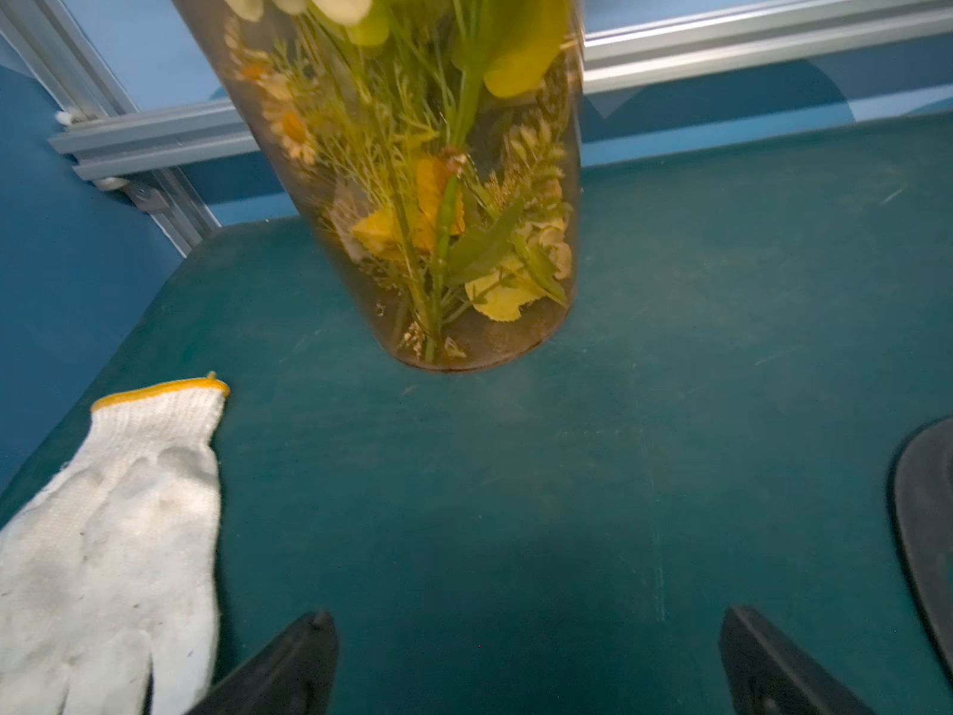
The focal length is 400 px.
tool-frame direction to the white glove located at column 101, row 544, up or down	down
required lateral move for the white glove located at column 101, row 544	left
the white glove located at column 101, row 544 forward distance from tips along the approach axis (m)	0.06
